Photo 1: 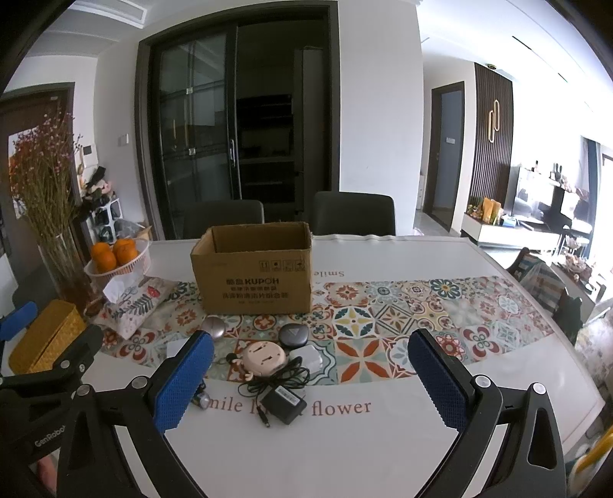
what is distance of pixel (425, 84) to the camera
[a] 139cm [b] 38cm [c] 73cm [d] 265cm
[d]
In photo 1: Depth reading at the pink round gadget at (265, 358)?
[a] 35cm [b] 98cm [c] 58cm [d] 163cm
[a]
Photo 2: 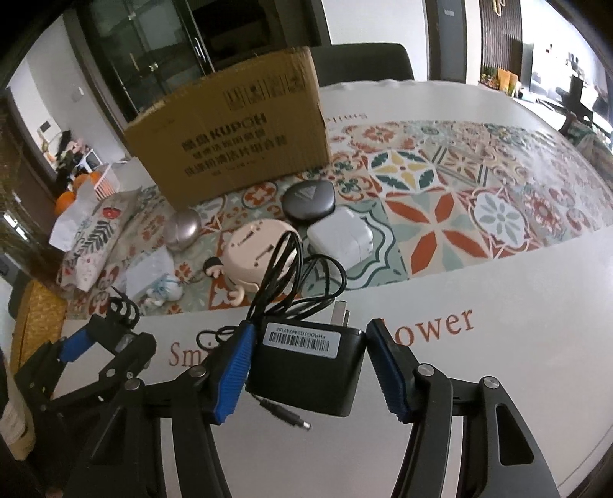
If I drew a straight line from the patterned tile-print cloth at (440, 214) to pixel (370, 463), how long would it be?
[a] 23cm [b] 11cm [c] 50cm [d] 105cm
[a]
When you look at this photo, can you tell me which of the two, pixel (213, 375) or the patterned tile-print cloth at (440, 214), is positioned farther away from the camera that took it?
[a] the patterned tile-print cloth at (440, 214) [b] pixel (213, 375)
[a]
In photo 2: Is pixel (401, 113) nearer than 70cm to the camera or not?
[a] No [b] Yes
[b]
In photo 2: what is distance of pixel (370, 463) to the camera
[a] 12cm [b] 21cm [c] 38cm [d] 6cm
[a]
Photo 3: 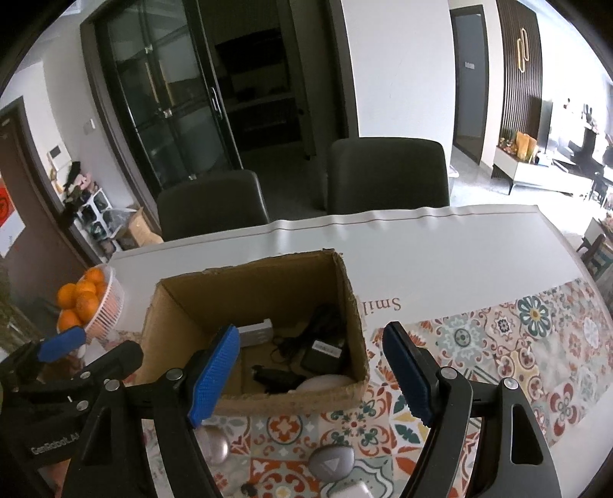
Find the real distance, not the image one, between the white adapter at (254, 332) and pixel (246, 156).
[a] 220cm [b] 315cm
[b]
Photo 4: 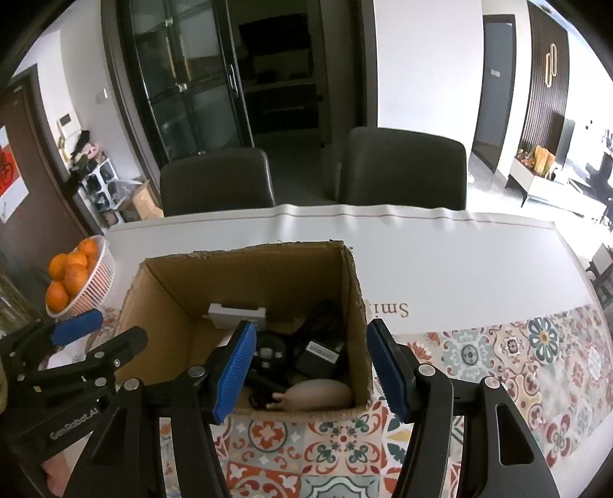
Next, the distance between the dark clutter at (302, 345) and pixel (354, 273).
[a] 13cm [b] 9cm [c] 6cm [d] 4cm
[a]
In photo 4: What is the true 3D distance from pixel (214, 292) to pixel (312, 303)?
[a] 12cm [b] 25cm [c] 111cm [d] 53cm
[a]
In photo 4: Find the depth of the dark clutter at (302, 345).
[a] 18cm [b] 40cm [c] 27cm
[c]
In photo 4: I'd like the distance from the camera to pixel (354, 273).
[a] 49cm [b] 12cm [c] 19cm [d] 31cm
[c]
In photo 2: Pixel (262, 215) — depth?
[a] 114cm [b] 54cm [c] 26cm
[c]
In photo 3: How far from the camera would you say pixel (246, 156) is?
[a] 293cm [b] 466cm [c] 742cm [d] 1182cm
[a]
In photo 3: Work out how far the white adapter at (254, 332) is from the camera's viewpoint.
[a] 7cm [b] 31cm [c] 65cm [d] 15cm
[b]
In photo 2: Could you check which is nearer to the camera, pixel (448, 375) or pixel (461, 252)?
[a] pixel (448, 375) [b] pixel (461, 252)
[a]
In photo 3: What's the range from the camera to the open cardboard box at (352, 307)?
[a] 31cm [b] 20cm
[b]
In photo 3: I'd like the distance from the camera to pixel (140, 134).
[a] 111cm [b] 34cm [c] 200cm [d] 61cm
[a]
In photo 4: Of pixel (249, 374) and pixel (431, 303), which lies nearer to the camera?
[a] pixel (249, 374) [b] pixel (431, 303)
[a]
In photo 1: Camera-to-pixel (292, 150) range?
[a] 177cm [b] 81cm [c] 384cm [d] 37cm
[a]
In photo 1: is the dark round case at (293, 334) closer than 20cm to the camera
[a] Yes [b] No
[b]
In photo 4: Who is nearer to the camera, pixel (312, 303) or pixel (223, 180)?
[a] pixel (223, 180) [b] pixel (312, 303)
[b]
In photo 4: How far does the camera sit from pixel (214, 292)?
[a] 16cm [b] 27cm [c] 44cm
[b]
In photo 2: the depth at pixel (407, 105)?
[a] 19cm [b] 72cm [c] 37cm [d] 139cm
[c]
